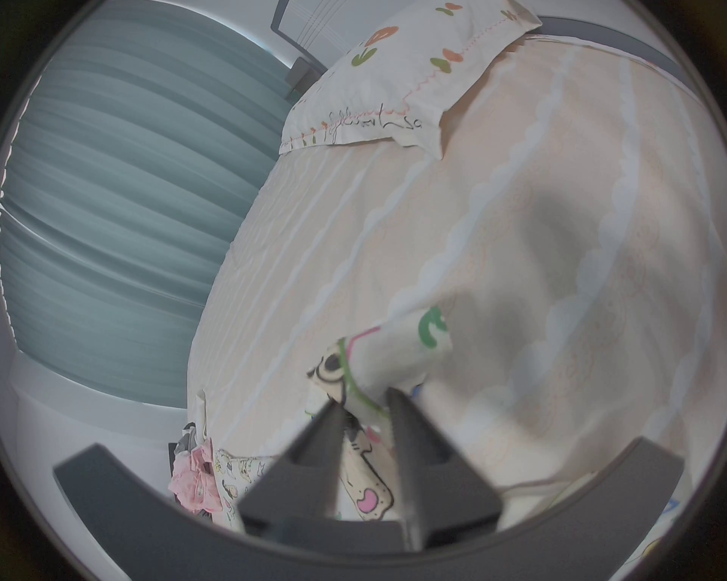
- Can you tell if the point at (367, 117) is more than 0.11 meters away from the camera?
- yes
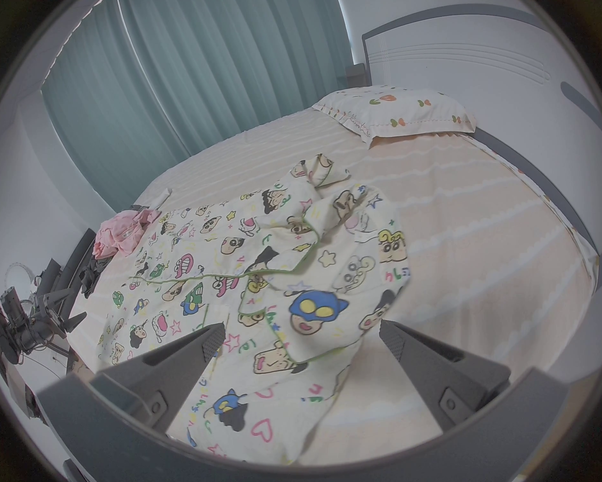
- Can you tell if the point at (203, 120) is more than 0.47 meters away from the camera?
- yes
